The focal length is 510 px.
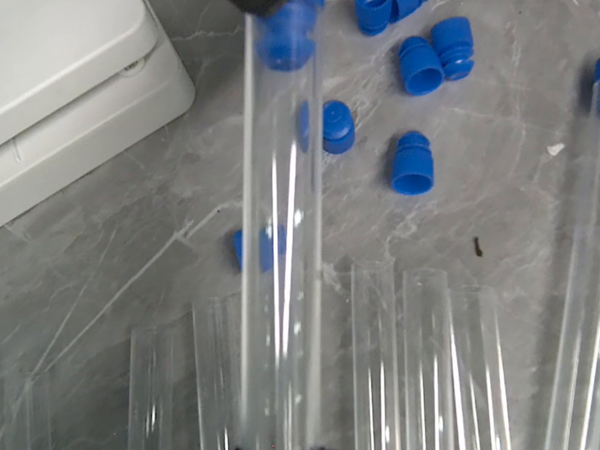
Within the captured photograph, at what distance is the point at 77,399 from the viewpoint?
0.646 ft

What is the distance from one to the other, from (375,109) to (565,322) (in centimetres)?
10.2

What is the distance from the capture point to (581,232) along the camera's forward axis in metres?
0.183

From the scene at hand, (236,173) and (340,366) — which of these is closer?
(340,366)

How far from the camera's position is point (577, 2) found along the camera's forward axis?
20.5 centimetres

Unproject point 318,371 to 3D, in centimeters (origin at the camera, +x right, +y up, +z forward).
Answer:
(0.6, -4.8, 18.4)

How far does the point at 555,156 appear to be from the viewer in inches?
7.52

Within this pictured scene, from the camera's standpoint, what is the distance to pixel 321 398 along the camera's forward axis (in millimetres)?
183

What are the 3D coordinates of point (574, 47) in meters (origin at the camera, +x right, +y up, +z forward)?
(0.110, 0.067, 0.200)

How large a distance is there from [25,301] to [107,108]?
83mm

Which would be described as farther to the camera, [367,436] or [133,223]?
[133,223]

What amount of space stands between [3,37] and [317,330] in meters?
0.153

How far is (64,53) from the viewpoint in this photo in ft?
0.569

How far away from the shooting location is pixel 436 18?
214 millimetres

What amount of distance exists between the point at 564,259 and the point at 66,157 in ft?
0.641

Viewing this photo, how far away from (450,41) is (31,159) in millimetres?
172

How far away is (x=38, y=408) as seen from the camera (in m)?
0.198

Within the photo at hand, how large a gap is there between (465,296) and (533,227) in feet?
0.114

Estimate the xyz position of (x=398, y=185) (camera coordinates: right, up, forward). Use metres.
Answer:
(0.037, 0.015, 0.194)

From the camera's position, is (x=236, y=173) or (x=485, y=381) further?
(x=236, y=173)

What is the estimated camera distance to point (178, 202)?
0.211m
